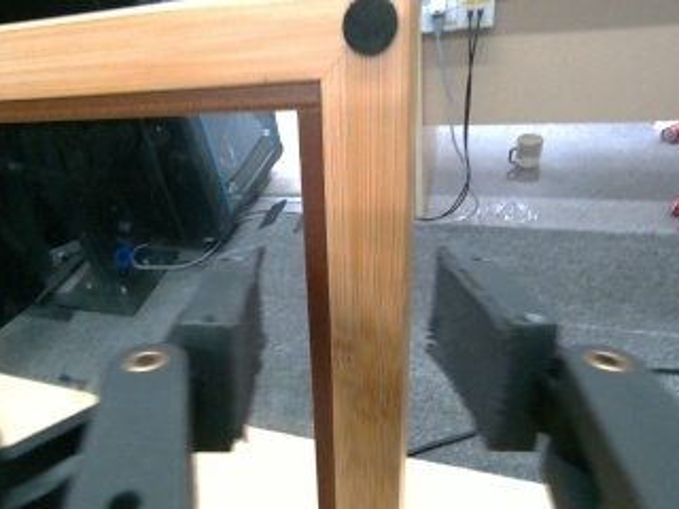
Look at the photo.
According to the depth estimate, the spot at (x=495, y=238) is 1.47 meters from the camera.
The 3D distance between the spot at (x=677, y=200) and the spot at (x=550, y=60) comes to 0.66 meters.
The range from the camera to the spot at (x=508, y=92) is 1.26 meters.
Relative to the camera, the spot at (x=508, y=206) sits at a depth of 1.58 meters.
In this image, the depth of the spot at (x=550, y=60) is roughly 1.19 meters.
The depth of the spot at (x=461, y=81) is 1.26 meters.
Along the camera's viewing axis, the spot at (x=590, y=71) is 1.18 meters out.
